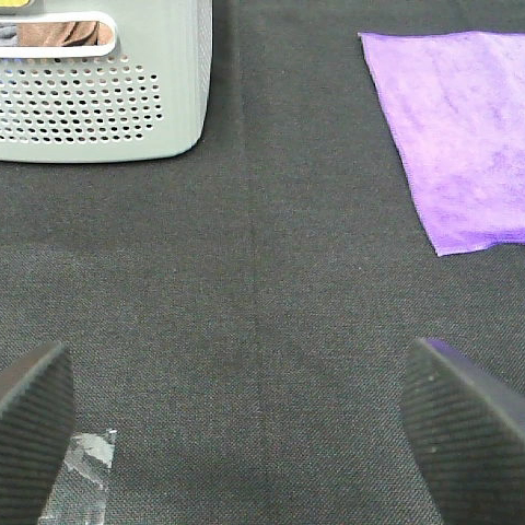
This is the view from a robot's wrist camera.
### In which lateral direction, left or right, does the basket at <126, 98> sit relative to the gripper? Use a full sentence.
With respect to the fingers, the basket at <126, 98> is located on the left.

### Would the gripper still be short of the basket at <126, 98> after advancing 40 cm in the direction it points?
no

